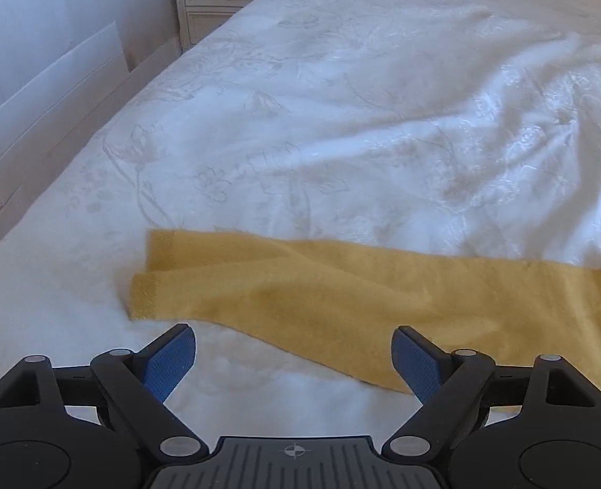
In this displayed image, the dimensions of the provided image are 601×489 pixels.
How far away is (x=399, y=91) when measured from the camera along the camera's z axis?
0.405 meters

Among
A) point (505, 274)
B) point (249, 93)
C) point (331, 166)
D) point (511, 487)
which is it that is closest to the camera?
point (511, 487)

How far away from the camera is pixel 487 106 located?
0.401 meters

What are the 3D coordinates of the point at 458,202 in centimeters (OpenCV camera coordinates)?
(13.5, -3.6, 31.2)

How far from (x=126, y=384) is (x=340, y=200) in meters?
0.233

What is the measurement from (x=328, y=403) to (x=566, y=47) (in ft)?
2.686

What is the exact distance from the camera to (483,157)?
0.348 metres

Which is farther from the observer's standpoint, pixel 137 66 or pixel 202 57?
pixel 137 66

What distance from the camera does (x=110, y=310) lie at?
21.3 centimetres

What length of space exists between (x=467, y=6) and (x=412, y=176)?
57.2 centimetres

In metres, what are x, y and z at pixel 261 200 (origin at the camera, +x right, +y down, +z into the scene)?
(-0.028, -0.032, 0.279)

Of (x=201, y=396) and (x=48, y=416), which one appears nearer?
(x=48, y=416)

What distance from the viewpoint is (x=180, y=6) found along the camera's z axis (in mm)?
1294

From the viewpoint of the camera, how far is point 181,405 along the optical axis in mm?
196

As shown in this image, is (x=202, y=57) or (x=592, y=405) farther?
(x=202, y=57)

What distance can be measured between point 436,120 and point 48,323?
384 mm

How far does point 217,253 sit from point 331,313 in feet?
0.271

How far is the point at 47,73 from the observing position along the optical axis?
2.741 ft

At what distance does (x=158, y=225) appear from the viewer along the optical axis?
0.252 meters

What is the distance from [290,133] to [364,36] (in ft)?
0.859

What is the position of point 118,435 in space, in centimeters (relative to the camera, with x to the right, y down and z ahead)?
(-3.4, 3.5, 6.0)

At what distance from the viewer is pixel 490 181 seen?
33.0 cm

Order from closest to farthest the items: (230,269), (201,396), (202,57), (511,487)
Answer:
(511,487)
(201,396)
(230,269)
(202,57)
